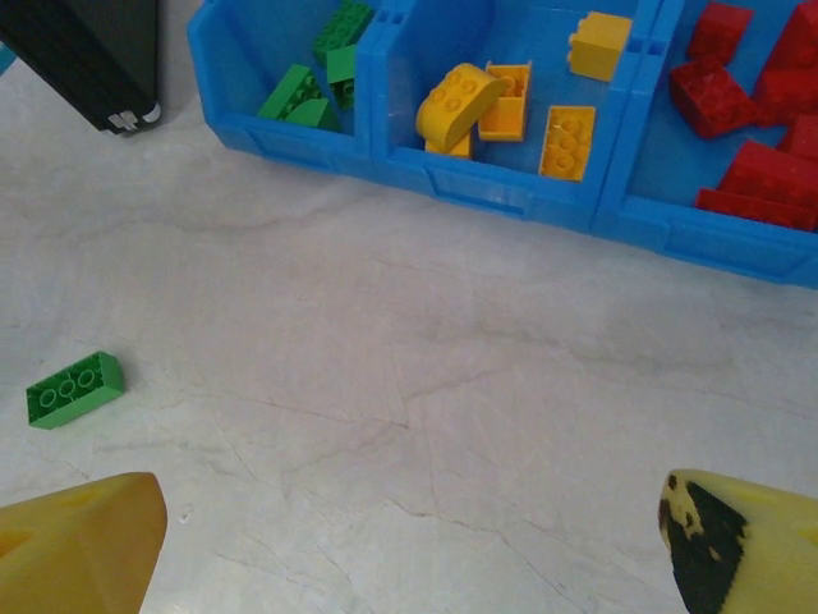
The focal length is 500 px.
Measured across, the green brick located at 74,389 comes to 38 mm.
